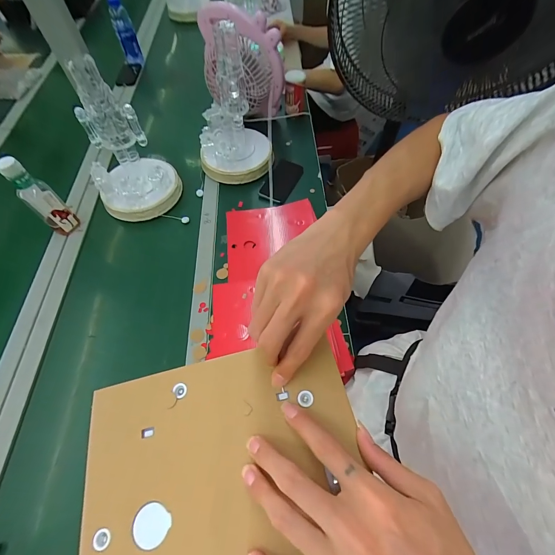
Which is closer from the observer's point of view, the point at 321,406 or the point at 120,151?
the point at 321,406

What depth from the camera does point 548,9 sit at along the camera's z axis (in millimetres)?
412

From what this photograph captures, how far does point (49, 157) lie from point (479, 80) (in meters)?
1.709

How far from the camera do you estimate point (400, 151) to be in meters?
0.343

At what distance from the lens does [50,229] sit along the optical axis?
78.5 centimetres

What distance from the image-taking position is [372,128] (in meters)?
1.699

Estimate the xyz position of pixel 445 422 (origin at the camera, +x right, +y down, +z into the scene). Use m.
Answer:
(0.154, 0.133, 0.279)

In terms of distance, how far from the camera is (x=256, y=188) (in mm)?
874

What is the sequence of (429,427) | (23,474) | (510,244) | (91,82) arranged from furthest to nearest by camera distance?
(91,82)
(23,474)
(429,427)
(510,244)

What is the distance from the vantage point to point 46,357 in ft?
2.148

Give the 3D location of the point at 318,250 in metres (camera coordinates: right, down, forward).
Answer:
(0.034, -0.023, 0.250)

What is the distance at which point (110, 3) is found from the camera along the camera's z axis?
1180mm

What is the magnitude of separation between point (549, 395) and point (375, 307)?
89.0 cm

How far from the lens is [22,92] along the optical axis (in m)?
1.178

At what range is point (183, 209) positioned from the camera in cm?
84.7

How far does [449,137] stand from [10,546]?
84.5 cm

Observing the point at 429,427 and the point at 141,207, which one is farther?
the point at 141,207

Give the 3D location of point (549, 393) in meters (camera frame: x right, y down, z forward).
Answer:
(0.170, 0.073, 0.191)

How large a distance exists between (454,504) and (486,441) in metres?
0.072

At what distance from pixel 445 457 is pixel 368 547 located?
147 millimetres

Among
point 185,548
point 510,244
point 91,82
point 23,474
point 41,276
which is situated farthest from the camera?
point 41,276

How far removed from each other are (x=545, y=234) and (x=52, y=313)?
86.3 centimetres

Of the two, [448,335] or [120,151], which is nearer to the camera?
[448,335]
